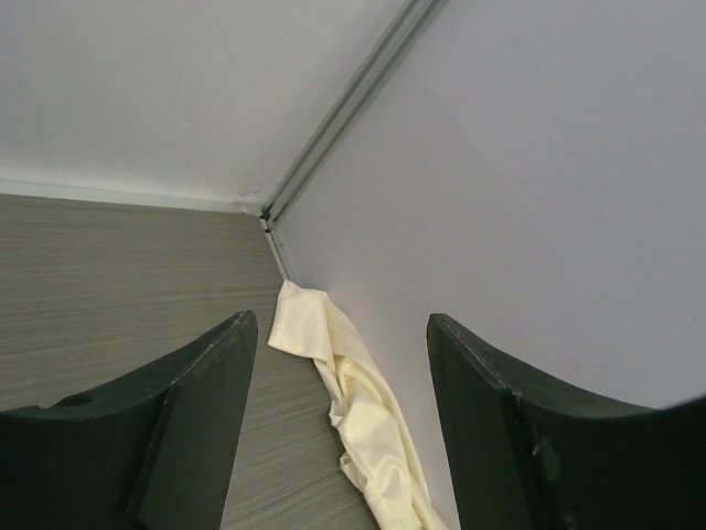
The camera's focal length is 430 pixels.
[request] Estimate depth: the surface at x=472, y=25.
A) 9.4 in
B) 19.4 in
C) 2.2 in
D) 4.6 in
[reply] B
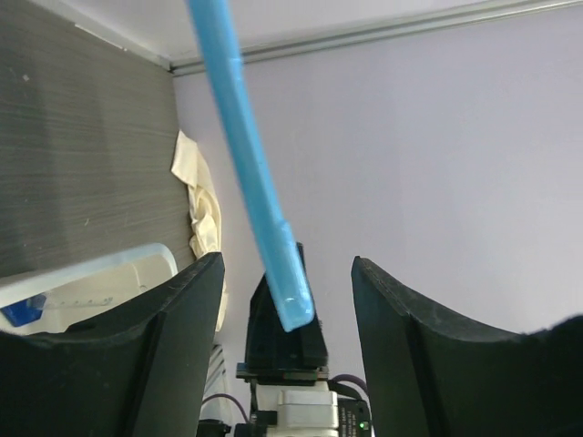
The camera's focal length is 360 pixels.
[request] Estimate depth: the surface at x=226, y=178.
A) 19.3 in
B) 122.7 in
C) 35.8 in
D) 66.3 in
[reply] C
